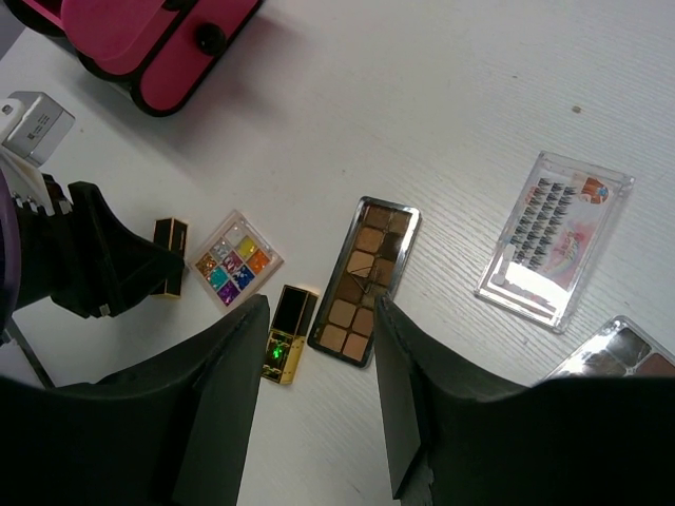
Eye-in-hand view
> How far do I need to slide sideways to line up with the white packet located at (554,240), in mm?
right: 160 mm
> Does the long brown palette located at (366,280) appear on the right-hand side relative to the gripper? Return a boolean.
true
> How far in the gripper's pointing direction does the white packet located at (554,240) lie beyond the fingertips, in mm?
114 mm
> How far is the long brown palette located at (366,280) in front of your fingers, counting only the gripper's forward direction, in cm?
11.2 cm
